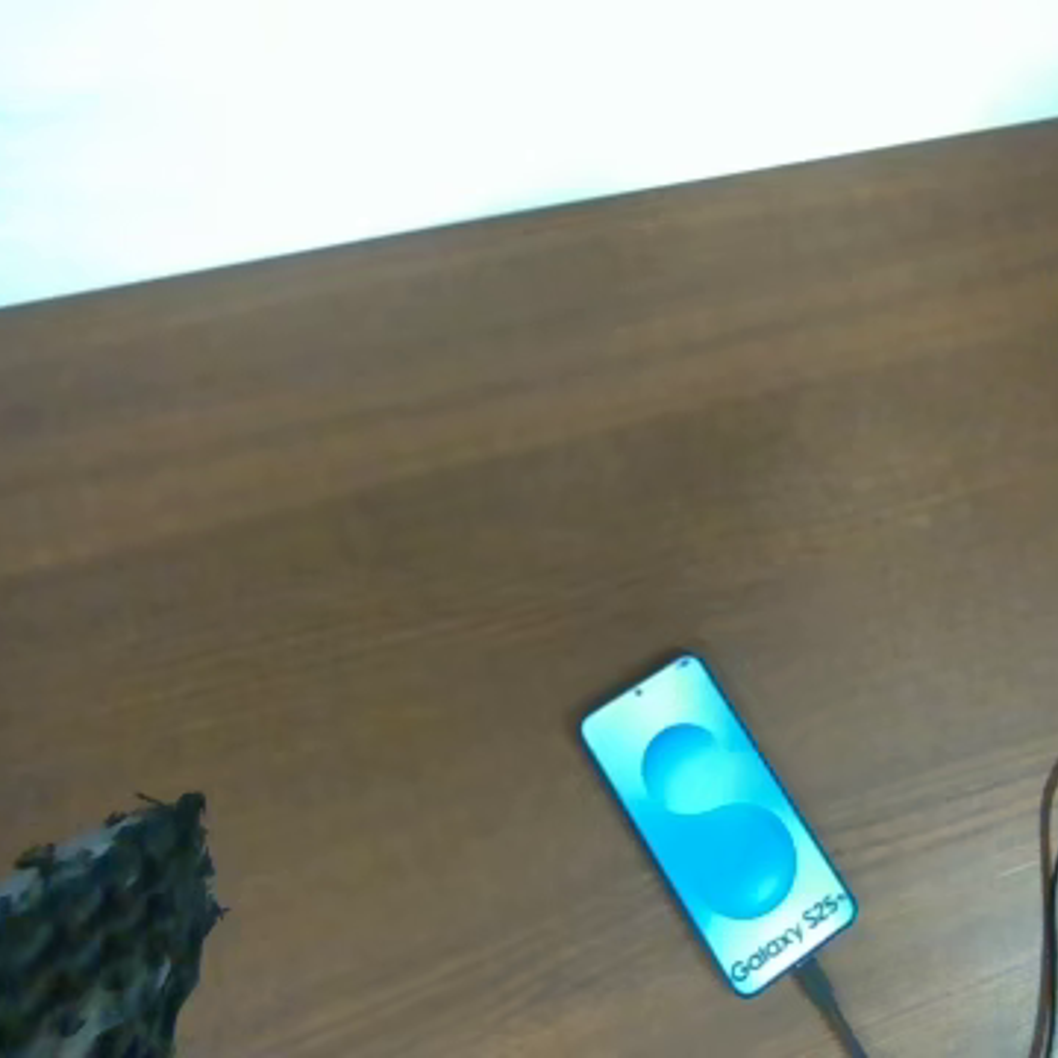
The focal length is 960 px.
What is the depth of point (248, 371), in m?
0.519
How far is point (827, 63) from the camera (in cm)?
53.6
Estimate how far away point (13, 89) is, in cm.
38.8
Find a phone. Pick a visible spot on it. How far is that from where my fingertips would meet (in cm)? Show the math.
Where the fingertips would meet: pixel (657, 868), depth ≈ 9.5 cm
Phone: pixel (759, 886), depth ≈ 47.3 cm
Ahead = object depth - fingertip depth = 47.3 - 9.5 = 37.8 cm
Right of the fingertips ≈ 4.7 cm
Down from the fingertips ≈ 14.2 cm
Straight-line distance = √(ahead² + right² + down²) = √(37.8² + 4.7² + 14.2²) = 40.7 cm
